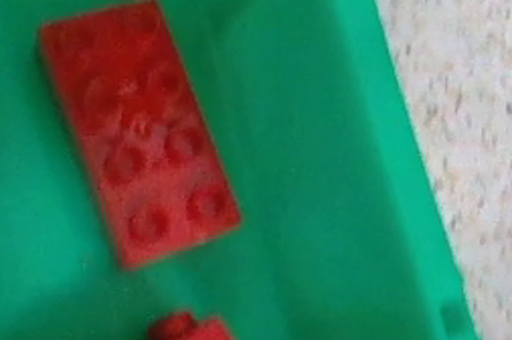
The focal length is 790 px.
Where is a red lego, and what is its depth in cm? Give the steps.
Position in the image: (116, 69)
Endpoints: (94, 13), (183, 247)
Size in the image = √((183 − 94)² + (247 − 13)²) = 250 px
Actual size ≈ 6.3 cm
Distance from the camera = focal length × actual size ÷ size in the image = 790 × 6.3 ÷ 250 = 19.9 cm
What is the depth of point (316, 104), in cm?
17.4
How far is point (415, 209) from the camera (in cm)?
15.8
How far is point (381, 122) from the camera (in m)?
0.158
